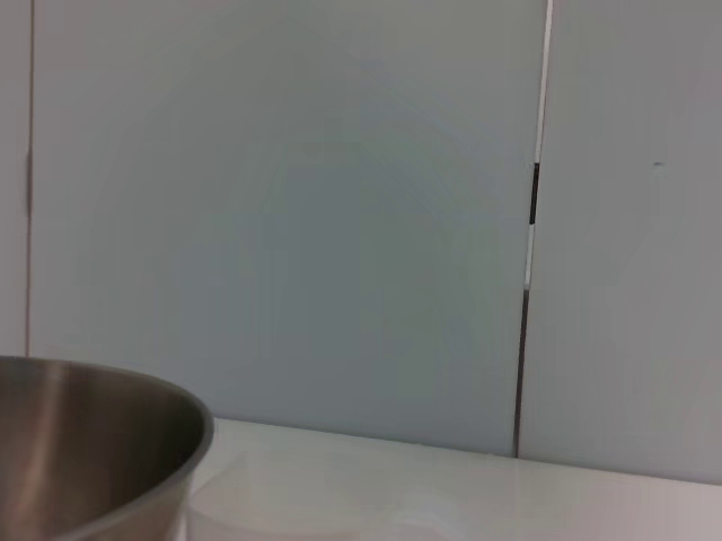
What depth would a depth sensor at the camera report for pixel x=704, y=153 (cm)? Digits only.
44.5
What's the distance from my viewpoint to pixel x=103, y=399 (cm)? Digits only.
29.2
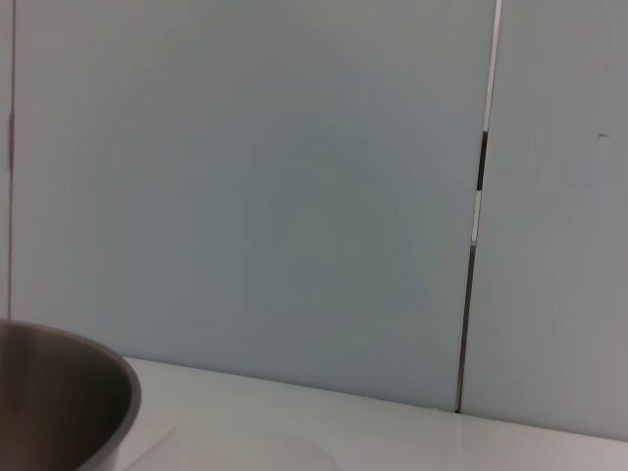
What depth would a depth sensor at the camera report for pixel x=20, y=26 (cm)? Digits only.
51.4
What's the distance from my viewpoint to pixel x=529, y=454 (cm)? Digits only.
39.8
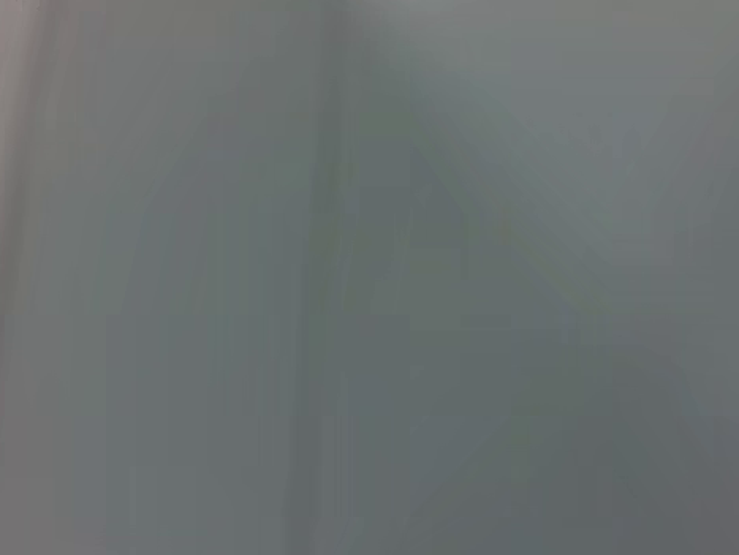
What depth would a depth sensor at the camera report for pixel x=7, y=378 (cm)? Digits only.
79.2
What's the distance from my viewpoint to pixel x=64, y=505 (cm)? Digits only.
71.4
